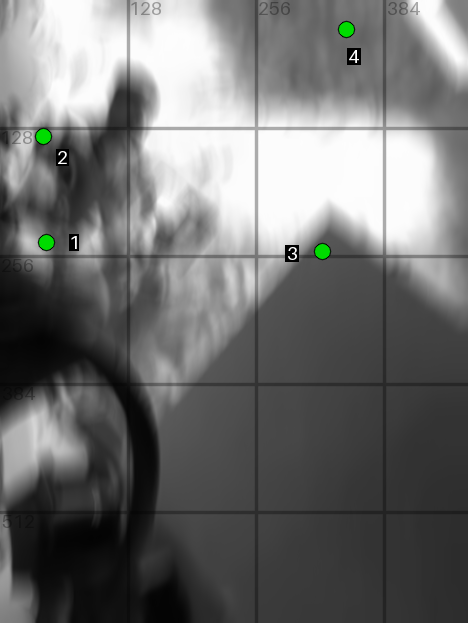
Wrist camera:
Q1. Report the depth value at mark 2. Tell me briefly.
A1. From where the picture was taken, mark 2 is about 1.40 m away.

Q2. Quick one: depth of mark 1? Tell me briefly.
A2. From where the picture was taken, mark 1 is about 1.75 m away.

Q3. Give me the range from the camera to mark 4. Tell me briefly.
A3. The range from the camera to mark 4 is 2.42 m.

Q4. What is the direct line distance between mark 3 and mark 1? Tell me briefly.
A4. A string stretched from mark 3 to mark 1 would measure 1.31 m.

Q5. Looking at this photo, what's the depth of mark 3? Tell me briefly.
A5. Along the camera's viewing axis, mark 3 is 0.86 m out.

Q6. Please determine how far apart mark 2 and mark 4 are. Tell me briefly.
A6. The direct distance between mark 2 and mark 4 works out to 1.89 m.

